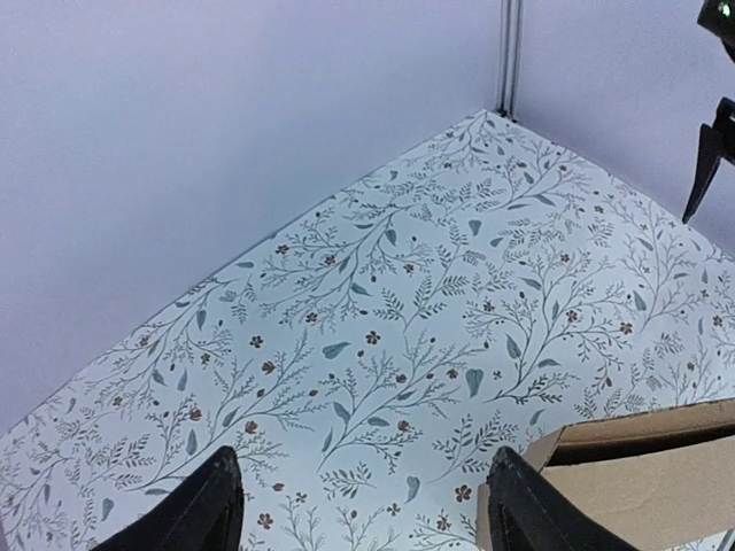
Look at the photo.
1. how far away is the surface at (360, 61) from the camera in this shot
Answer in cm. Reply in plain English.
The z-distance from the camera to the surface at (360, 61) is 48.8 cm.
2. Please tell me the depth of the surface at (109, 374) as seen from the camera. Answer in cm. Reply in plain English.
From where the picture was taken, the surface at (109, 374) is about 45.2 cm away.
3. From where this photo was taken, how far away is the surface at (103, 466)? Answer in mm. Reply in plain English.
The surface at (103, 466) sits 370 mm from the camera.
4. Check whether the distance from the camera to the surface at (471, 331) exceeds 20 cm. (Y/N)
Y.
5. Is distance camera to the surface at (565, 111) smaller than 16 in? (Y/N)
N.
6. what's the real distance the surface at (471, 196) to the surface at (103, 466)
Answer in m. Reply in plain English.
A straight line from the surface at (471, 196) to the surface at (103, 466) would be 0.634 m long.
